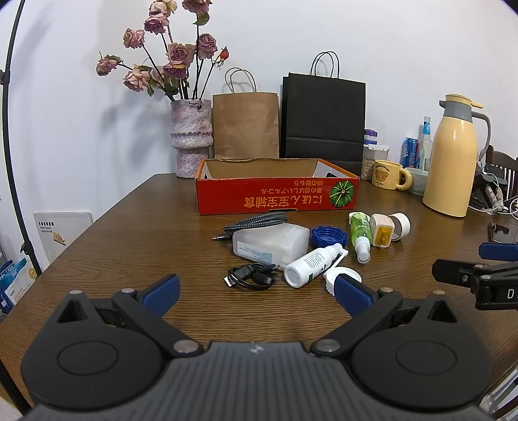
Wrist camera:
[request] Which side of the translucent container at (270, 243) is the green spray bottle at (361, 235) on in the image, left or right?
[reply] right
[request] to bring the translucent container at (270, 243) to the red cardboard box at (277, 196), closer to camera or farther from camera?
[reply] farther
[request] In the picture, would the green spray bottle at (361, 235) be moved right or left to get to the red cardboard box at (277, 196)?
[reply] left
